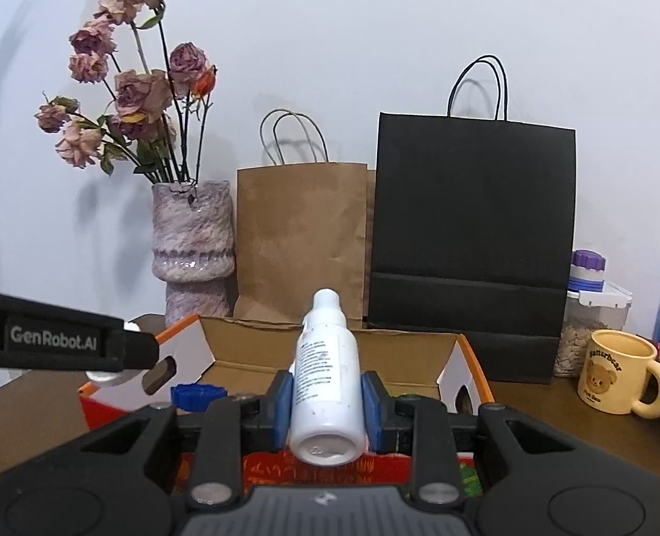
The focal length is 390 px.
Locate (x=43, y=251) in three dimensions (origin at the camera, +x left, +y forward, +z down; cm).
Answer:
(73.3, 79.4, -5.4)

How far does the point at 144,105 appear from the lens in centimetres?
42.7

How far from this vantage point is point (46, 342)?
0.086m

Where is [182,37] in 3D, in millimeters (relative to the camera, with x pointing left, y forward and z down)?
(277, 601, -441)

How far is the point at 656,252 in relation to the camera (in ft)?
1.540

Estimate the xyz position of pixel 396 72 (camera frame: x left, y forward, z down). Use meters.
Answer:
(-0.100, 0.531, -0.300)

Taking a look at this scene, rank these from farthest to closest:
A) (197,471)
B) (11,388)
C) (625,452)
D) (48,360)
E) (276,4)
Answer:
(276,4) > (11,388) > (625,452) > (48,360) > (197,471)

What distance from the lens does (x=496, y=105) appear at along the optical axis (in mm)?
469

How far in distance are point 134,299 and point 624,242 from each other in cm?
91.7

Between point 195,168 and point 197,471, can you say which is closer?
point 197,471

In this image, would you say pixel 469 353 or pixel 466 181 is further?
pixel 466 181

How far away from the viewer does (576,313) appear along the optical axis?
1.400 ft

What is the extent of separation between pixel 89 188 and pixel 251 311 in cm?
49.1

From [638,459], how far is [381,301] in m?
0.363

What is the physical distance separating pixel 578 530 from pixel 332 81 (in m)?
0.617

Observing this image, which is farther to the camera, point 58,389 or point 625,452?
point 58,389

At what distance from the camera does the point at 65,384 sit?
1.293ft

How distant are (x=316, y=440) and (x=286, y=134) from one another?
0.552 metres

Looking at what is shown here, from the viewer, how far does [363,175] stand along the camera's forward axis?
0.529 meters

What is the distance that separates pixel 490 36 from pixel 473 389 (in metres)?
0.509

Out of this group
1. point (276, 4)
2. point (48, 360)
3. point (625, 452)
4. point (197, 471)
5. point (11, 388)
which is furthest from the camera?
point (276, 4)

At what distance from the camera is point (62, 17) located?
2.184 feet

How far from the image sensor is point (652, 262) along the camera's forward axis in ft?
1.556
